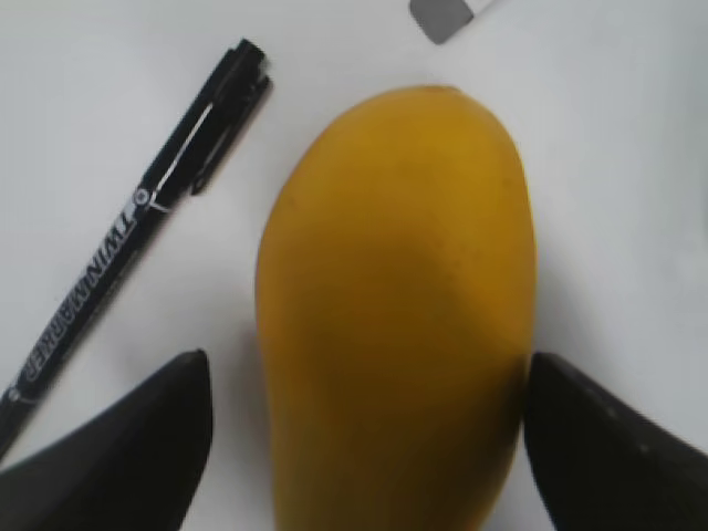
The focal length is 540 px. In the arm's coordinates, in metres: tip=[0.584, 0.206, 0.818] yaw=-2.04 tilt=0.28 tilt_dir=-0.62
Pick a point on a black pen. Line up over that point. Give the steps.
Black pen: at (183, 168)
Going straight down, the gripper lands at: (365, 388)
Error right in the picture: about -0.049 m
Error up in the picture: about 0.049 m
Picture right, in the arm's axes = (cos(yaw), sin(yaw)) = (cos(-2.04), sin(-2.04)) = (-0.452, -0.892)
Picture up, in the arm's axes = (-sin(yaw), cos(yaw)) = (0.892, -0.452)
Move = error right * picture right + error up * picture up = -0.049 * (-0.452, -0.892) + 0.049 * (0.892, -0.452) = (0.066, 0.022) m
Target = tip + move = (0.584, 0.206) + (0.066, 0.022) = (0.650, 0.228) m
Length of the move = sqrt(0.066^2 + 0.022^2) = 0.070 m
Lined up before the move (within 0.02 m)? 0.070 >= 0.02, so no
